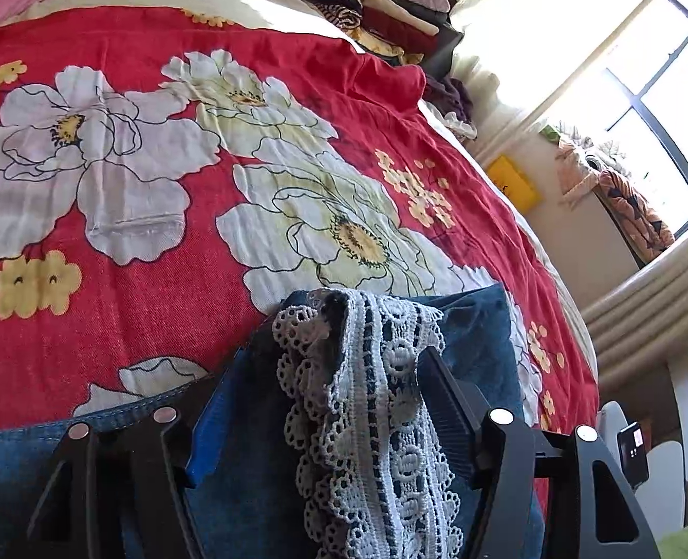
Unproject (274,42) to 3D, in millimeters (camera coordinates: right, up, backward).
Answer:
(-71, 252, -263)

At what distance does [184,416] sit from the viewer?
0.230 ft

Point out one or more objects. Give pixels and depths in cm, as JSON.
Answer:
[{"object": "red bedspread", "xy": [127, 283], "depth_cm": 10.4}]

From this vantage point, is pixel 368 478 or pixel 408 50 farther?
pixel 408 50

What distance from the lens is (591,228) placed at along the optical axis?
1211mm

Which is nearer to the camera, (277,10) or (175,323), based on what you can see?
(175,323)

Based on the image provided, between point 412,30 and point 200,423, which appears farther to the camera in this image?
point 412,30

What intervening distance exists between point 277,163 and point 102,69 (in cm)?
15.7

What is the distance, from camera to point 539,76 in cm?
111.5

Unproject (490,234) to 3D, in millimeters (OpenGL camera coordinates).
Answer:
(161, 49, -317)

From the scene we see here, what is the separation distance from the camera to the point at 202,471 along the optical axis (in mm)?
64

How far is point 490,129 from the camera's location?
1.41 metres

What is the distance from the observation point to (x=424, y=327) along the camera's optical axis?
123 millimetres

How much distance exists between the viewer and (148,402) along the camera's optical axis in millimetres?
87

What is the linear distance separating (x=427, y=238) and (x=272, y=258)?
0.485 feet

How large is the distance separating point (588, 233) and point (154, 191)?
1.72 meters

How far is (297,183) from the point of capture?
0.19 m

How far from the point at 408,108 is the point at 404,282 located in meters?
0.37
